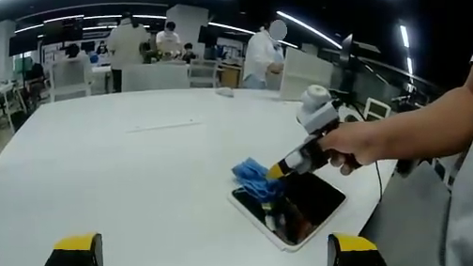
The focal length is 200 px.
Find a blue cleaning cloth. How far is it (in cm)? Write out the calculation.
Pixel: (251, 173)
Endpoints: (239, 163), (277, 199)
Apparent size = sqrt((277 - 239)^2 + (199 - 163)^2) = 52 px
Actual size ≈ 10.8 cm
Depth = focal length * actual size / apparent size = 200 * 10.8 / 52 = 41.5 cm
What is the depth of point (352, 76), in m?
1.91
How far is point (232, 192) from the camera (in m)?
0.39
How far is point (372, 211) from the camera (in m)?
0.34
